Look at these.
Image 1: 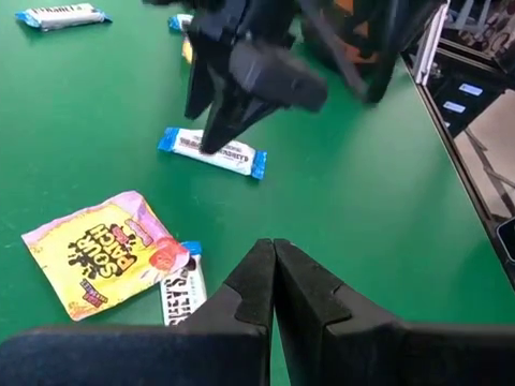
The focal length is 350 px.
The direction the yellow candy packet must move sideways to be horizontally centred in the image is right.
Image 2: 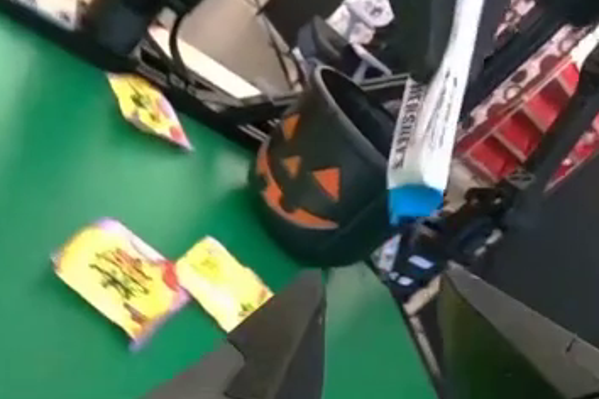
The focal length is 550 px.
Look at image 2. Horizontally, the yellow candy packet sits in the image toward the left.
